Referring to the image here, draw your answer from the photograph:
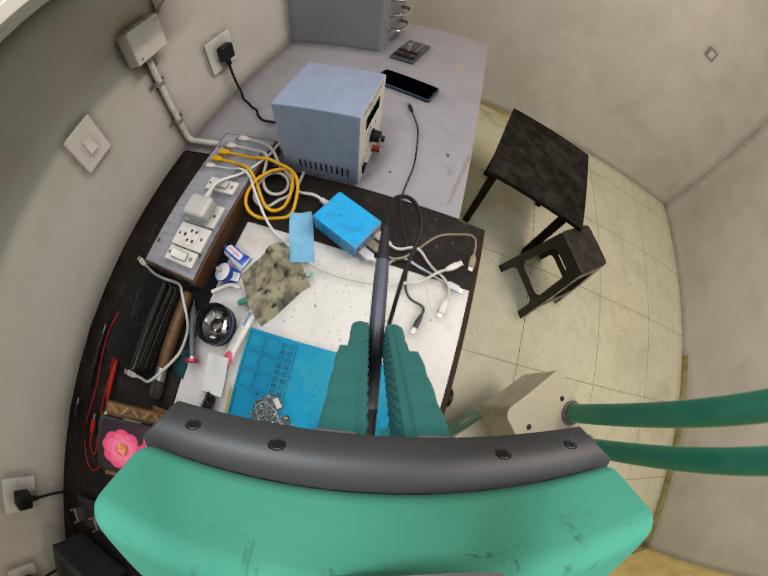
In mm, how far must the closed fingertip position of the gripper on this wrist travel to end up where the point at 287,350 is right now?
229

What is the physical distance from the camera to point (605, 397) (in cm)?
116.4

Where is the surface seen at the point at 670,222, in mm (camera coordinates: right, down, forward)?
(2446, -559, 1634)

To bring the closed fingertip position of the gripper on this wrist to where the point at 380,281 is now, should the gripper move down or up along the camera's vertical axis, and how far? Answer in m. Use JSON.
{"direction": "up", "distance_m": 0.040}

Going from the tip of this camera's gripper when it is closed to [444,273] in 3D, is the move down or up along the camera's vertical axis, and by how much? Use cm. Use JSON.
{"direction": "up", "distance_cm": 5.8}

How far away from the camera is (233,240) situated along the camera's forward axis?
0.434m

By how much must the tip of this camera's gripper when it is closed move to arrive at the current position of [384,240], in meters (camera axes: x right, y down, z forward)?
(0.006, -0.072, 0.022)

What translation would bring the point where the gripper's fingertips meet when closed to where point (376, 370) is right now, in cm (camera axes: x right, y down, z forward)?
(0.1, 2.0, -1.1)

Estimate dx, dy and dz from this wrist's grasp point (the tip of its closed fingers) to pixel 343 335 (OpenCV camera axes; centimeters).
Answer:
(-5.1, 3.0, 20.1)

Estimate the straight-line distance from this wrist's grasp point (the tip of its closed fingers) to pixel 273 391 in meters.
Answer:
0.245

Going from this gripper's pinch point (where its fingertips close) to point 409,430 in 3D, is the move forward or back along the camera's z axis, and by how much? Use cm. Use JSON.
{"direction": "back", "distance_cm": 11.4}

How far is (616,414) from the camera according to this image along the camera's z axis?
516 mm

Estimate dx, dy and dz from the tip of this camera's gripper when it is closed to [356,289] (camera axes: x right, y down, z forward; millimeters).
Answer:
(-34, -33, 223)

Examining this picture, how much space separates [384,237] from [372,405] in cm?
12.5

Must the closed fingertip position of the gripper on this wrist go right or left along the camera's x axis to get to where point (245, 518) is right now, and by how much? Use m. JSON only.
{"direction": "left", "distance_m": 0.020}

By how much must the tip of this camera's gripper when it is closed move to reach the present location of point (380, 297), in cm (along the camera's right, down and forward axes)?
(0.3, -2.9, 0.5)

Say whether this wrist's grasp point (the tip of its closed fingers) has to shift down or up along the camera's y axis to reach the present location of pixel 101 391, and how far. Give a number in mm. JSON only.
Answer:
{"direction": "down", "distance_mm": 145}

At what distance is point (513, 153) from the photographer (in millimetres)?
978
